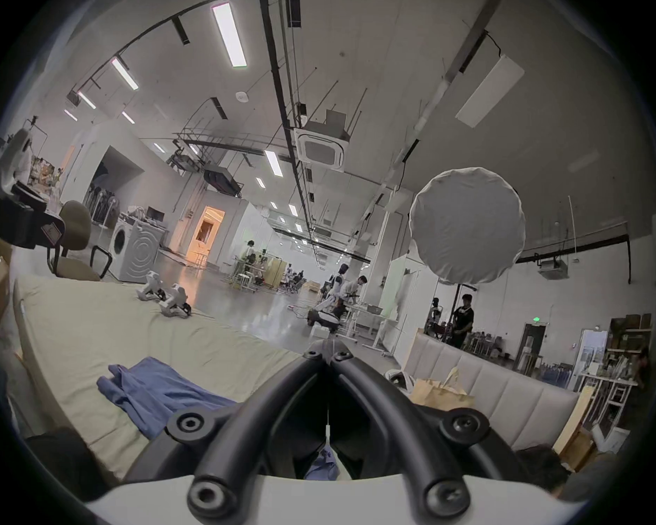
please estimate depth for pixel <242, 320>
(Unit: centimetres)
305.5 centimetres
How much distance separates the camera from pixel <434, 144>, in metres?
3.976 metres
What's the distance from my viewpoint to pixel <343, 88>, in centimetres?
344.0 centimetres
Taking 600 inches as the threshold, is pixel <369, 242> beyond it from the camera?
nope
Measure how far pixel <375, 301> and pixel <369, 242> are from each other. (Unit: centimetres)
277.2 centimetres
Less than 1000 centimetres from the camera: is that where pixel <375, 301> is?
yep
